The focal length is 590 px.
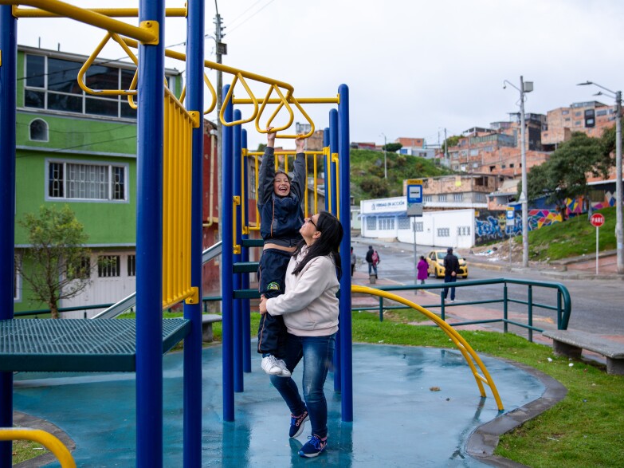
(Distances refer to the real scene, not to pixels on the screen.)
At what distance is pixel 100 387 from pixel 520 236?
123 ft

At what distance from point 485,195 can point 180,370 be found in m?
62.1

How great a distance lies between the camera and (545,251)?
34143 millimetres

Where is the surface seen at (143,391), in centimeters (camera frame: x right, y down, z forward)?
(-61, 57, 217)

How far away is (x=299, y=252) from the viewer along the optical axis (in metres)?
4.29

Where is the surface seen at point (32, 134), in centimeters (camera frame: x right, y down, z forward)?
(-854, -304, 1818)

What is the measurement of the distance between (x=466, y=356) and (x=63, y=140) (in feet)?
53.0

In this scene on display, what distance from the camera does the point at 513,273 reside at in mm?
29295

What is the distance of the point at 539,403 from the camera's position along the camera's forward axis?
5.63 m

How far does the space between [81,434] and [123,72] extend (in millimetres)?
16560

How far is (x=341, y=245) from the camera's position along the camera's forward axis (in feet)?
17.7

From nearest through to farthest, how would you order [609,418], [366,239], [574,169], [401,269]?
1. [609,418]
2. [401,269]
3. [574,169]
4. [366,239]

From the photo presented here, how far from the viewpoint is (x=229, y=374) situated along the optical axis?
200 inches

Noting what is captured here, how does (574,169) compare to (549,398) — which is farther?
(574,169)

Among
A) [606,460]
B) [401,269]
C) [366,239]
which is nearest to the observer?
[606,460]

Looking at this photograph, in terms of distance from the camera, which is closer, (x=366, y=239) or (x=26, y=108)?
(x=26, y=108)

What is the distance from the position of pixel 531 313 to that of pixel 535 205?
41.0 meters

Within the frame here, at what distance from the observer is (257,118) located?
4.74m

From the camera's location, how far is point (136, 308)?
2156mm

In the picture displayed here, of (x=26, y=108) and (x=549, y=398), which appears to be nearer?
(x=549, y=398)

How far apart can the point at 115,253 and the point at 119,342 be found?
18678 millimetres

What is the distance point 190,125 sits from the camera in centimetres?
309

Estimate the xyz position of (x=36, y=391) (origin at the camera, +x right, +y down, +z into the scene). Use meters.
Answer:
(-3.05, 1.74, 6.59)
